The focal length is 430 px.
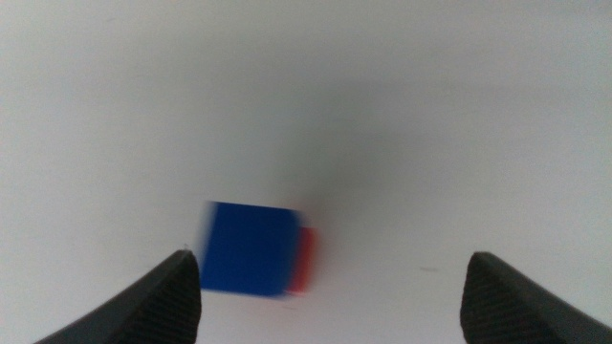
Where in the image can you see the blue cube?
(247,248)

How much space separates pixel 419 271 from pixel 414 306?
29 millimetres

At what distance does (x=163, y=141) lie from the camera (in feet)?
1.366

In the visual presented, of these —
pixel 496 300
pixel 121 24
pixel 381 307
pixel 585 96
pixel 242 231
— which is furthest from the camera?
pixel 121 24

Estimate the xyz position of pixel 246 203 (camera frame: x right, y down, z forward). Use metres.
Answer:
(-0.055, 0.029, 0.396)

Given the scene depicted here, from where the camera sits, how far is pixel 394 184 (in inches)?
15.41

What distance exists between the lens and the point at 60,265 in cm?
39.5

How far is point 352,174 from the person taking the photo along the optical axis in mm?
396

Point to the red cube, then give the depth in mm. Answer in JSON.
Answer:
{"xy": [307, 260], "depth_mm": 379}

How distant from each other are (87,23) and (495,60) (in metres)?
0.415

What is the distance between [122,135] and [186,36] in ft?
0.389

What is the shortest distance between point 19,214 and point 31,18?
0.692 feet

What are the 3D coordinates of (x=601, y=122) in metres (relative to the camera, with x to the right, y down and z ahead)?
(0.268, -0.044, 0.395)

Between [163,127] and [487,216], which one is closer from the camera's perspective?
[487,216]

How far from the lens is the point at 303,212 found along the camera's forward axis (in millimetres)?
389

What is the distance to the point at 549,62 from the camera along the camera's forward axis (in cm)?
41.4

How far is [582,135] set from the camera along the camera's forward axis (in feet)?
1.289

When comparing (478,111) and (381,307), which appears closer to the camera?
(381,307)

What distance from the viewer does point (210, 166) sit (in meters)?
0.407
